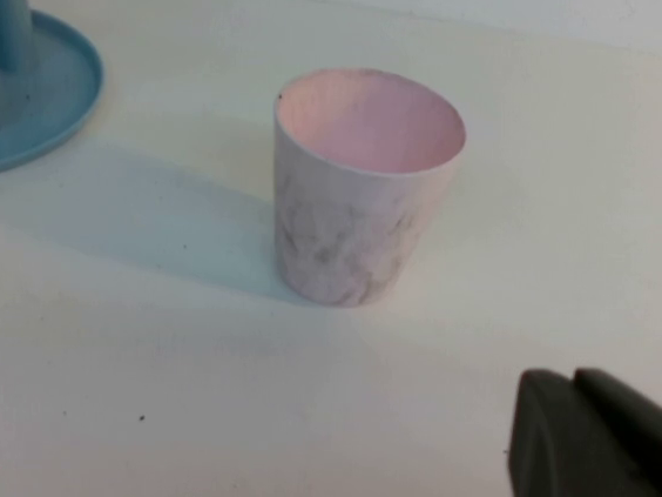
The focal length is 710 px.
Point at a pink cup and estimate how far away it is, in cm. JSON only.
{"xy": [363, 185], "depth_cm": 25.3}
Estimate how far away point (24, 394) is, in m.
0.261
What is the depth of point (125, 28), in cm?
48.3
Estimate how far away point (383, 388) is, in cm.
28.3
